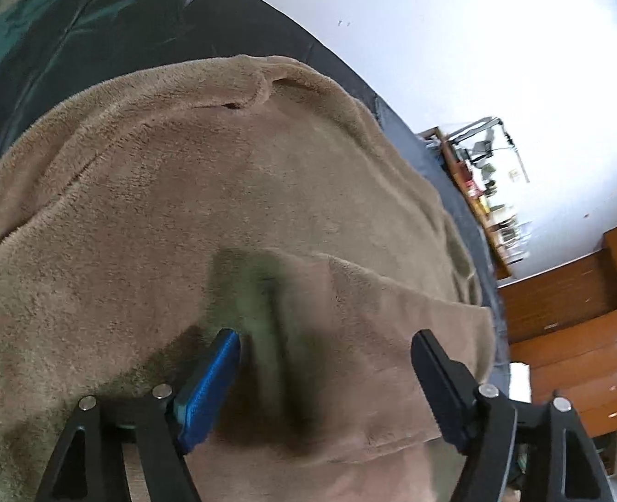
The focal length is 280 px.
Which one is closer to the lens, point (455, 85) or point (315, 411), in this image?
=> Point (315, 411)
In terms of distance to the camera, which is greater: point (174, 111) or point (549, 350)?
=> Point (549, 350)
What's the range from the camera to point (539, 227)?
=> 228.9 centimeters
